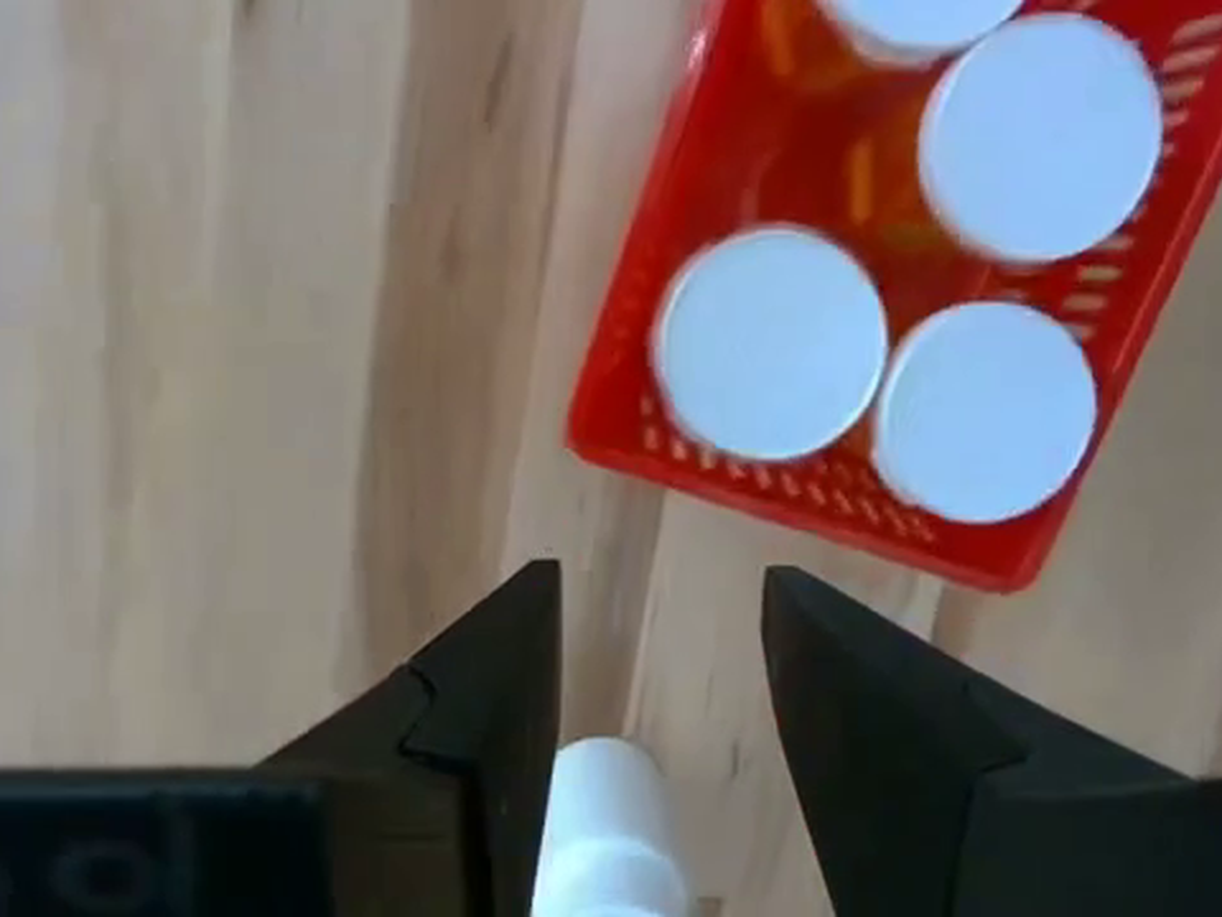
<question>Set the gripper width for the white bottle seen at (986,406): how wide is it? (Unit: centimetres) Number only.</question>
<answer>4.4</answer>
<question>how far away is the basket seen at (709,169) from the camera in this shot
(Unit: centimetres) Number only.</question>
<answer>17.7</answer>
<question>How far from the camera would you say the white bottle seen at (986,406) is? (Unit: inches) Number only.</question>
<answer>6.5</answer>
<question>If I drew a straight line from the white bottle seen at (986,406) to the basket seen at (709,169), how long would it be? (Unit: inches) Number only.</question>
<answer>3.0</answer>
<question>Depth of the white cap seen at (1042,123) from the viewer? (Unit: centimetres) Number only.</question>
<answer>15.6</answer>
